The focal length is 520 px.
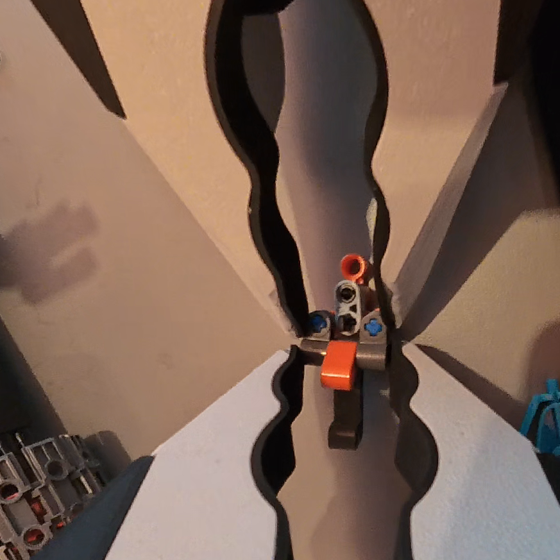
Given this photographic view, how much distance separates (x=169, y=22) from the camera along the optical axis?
0.102 metres

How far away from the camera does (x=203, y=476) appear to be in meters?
0.085

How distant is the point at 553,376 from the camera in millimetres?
140

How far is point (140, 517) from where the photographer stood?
3.03 inches

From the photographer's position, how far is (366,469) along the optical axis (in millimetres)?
159

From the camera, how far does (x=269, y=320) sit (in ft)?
0.576

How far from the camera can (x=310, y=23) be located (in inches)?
6.87

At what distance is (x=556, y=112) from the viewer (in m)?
0.138
